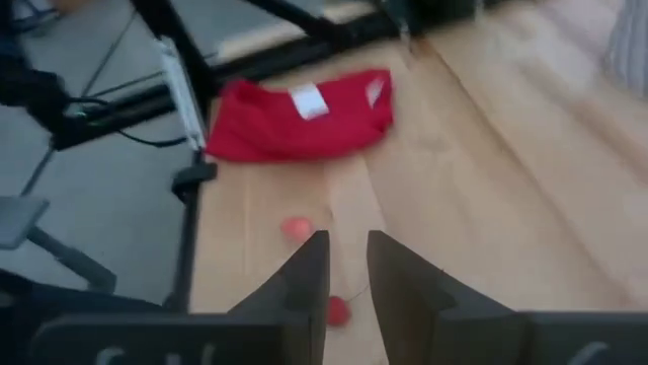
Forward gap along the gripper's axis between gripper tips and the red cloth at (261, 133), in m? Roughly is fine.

0.25 m.

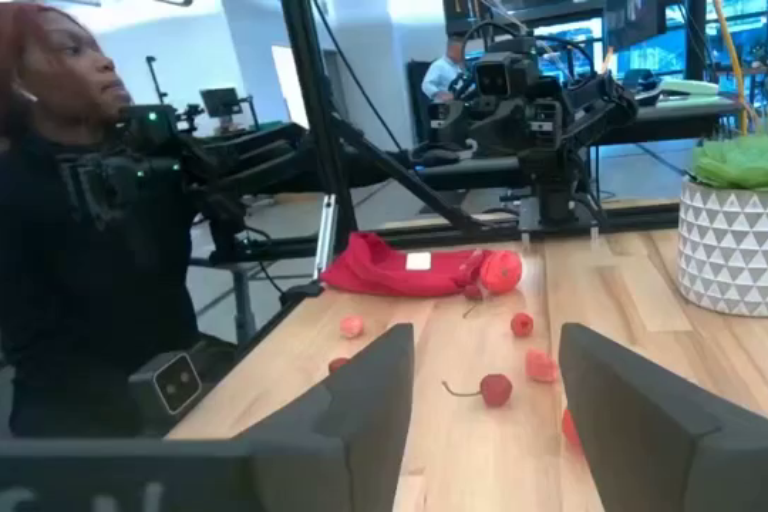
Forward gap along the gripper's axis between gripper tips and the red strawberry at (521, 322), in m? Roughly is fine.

0.32 m.

